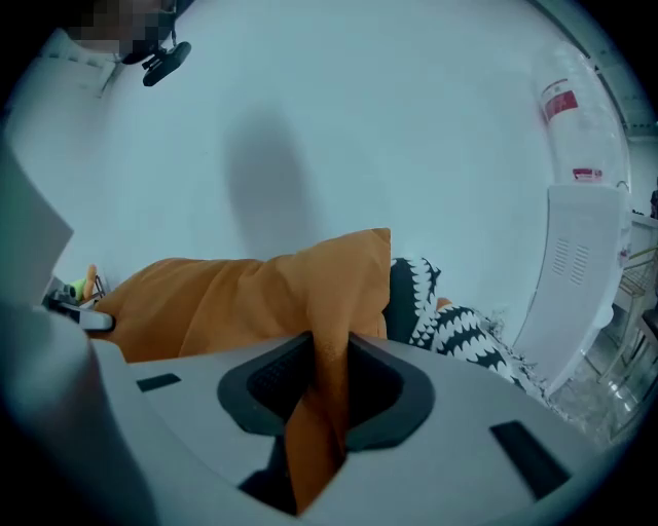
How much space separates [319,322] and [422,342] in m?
0.275

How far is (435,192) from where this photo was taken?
29.2cm

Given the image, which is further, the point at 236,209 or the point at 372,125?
the point at 236,209

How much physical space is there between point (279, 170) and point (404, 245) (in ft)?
1.113

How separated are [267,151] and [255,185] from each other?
8.9 cm

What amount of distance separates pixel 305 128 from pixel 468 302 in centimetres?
61.3

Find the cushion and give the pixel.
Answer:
(256, 294)

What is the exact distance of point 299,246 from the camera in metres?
0.358

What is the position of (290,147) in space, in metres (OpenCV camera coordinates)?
(-0.092, -0.266, 0.306)

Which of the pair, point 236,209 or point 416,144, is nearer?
point 416,144

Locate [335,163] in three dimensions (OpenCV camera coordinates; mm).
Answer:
(12, -215, 305)

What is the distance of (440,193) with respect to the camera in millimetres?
290

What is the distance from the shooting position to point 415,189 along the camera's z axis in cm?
29.7

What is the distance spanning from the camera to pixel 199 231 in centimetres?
39.2

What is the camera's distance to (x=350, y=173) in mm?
307

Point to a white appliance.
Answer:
[582, 266]

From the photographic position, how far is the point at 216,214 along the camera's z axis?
37.3 centimetres

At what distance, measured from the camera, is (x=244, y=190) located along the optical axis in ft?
1.135

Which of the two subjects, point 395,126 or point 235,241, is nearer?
point 395,126
